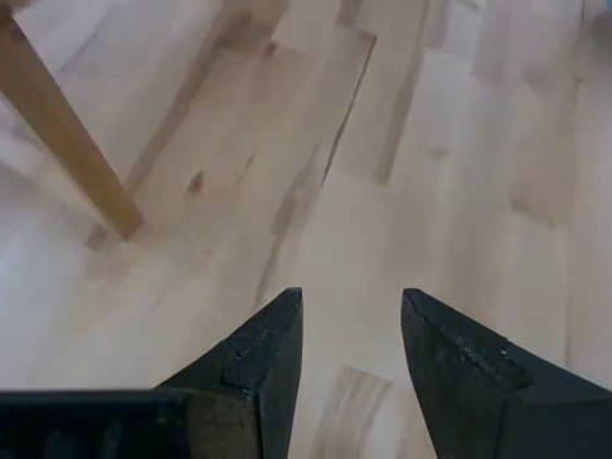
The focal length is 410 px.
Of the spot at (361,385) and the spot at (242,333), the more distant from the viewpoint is the spot at (361,385).
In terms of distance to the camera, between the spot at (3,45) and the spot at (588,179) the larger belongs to the spot at (588,179).
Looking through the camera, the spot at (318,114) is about 32.2 cm away.
